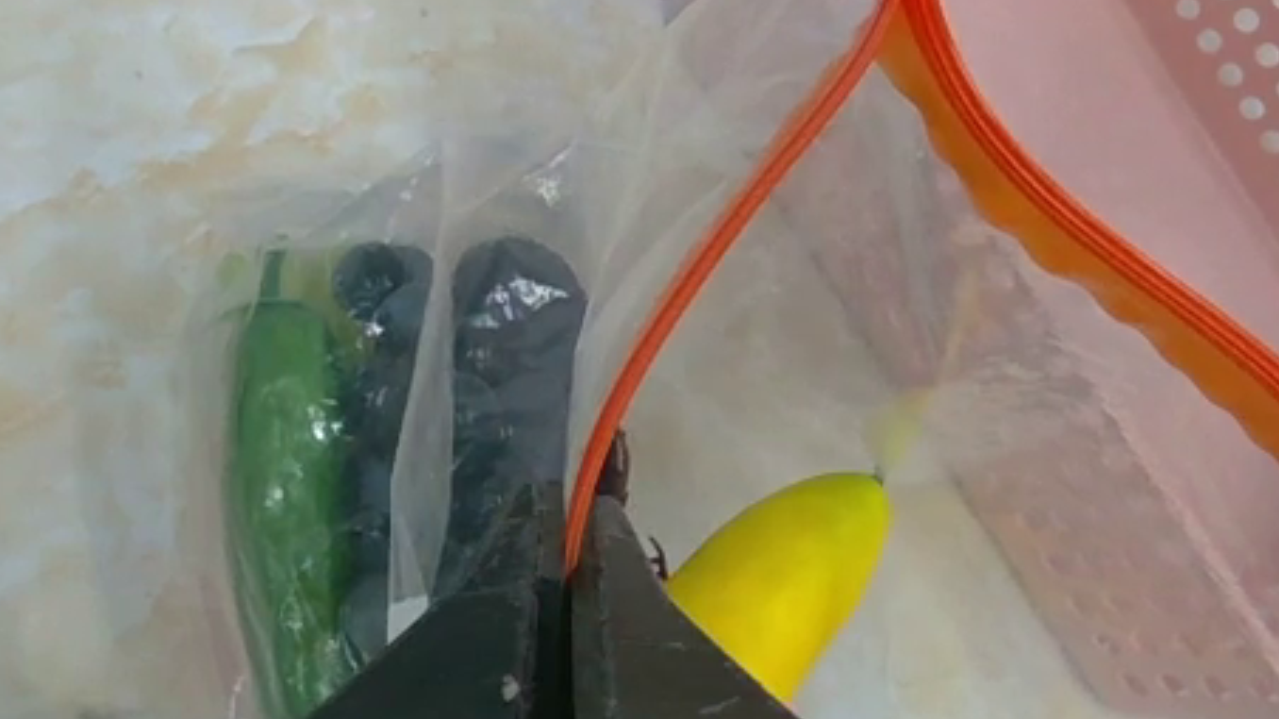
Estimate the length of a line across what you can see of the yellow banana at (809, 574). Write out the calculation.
Physical size ≈ 3.0 cm
Edge pixels: (745, 510), (851, 616)
Size in pixels = √((851 - 745)² + (616 - 510)²) = 150 px
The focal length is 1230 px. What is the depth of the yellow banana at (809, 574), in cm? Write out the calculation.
Distance from the camera = focal length · physical size / size in pixels = 1230 · 3.0 / 150 = 24.6 cm
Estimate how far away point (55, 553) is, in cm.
29.6
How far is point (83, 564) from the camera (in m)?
0.298
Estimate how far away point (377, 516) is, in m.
0.265
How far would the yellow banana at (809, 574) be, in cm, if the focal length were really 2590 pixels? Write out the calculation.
Distance from the camera = focal length · physical size / size in pixels = 2590 · 3.0 / 150 = 51.8 cm
